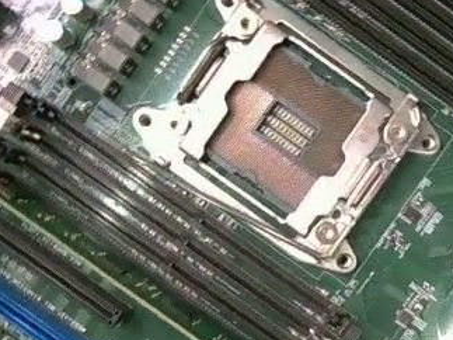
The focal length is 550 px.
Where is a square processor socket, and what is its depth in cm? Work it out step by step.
Pixel: (285, 131)
Opposite edges: (195, 66), (377, 195)
Size in the image = √((377 − 195)² + (195 − 66)²) = 223 px
True size ≈ 8.5 cm
Distance from the camera = focal length × true size ÷ size in the image = 550 × 8.5 ÷ 223 = 21.0 cm
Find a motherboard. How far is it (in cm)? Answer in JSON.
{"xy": [188, 190], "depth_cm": 21.4}
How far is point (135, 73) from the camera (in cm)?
21.4
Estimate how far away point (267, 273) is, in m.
0.212
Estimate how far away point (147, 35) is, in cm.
21.3
